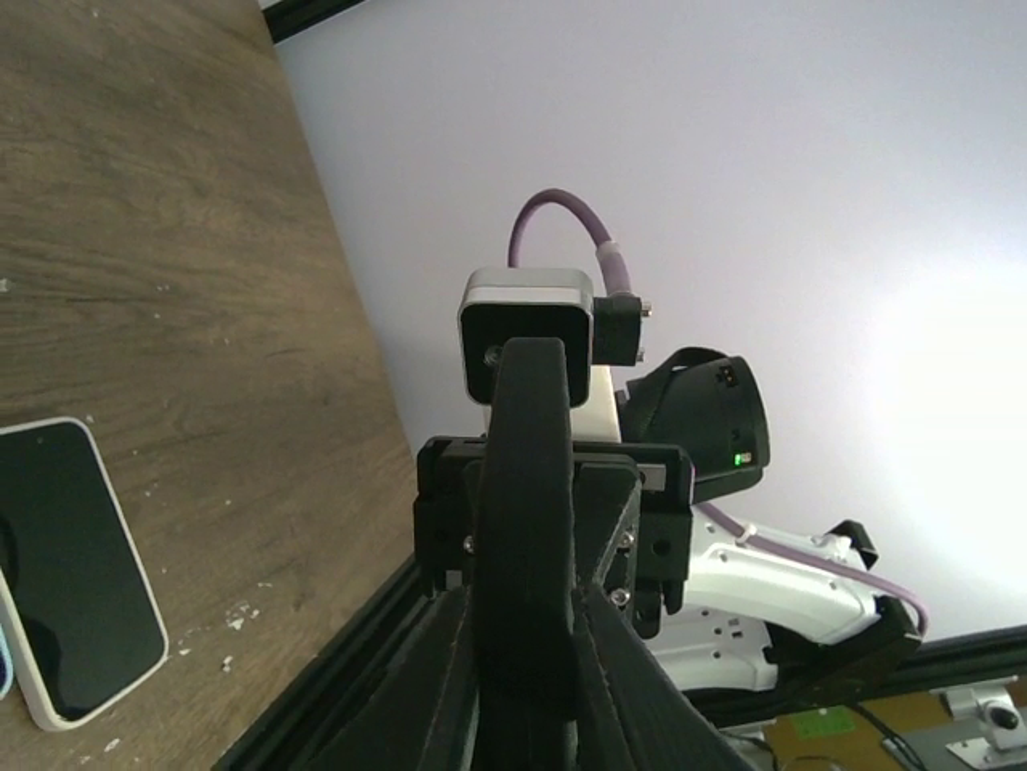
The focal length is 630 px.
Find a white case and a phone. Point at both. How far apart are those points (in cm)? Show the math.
White case: pixel (26, 670), depth ≈ 29.1 cm
Phone: pixel (81, 617), depth ≈ 32.1 cm
Difference across the image ≈ 1.4 cm
Depth difference = 32.1 − 29.1 = 3.0 cm
Distance = √(difference across the image² + depth difference²) = √(1.4² + 3.0²) = 3.3 cm
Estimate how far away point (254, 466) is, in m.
0.504
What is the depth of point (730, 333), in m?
0.771
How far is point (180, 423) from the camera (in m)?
0.442
